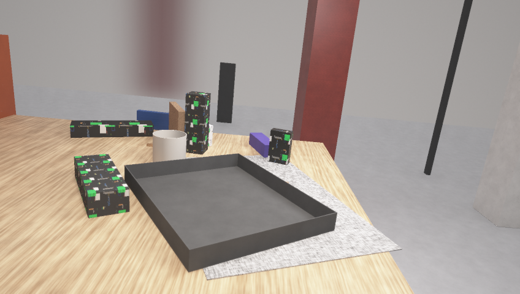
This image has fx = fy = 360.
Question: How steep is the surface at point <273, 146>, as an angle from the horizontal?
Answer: Approx. 90°

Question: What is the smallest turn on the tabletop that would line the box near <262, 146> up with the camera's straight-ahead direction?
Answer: Approx. 22°

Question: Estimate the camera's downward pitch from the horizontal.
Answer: Approx. 16°

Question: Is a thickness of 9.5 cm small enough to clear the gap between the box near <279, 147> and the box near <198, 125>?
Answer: Yes

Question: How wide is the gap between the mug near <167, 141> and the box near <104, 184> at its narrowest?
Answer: Approx. 12.4 cm

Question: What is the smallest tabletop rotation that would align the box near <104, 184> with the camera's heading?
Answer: Approx. 33°

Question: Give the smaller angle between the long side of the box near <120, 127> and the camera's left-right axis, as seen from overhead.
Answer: Approx. 23°

